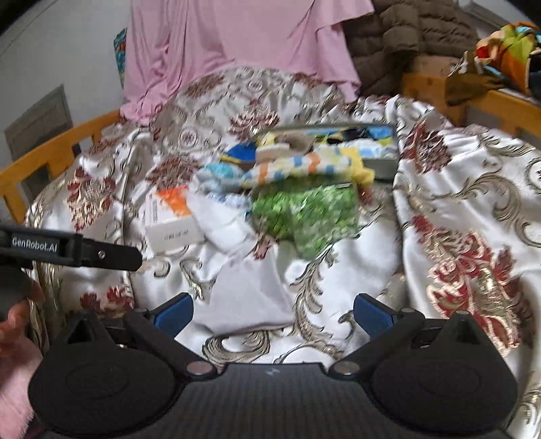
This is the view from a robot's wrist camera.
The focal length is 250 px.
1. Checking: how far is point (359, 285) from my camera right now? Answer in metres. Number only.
0.243
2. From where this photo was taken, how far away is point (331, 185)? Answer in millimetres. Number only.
306
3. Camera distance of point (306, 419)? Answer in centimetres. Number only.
3.9
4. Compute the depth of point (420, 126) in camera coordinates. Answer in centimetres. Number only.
39.8
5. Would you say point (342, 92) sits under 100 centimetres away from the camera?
Yes.
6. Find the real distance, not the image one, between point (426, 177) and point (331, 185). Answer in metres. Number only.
0.189
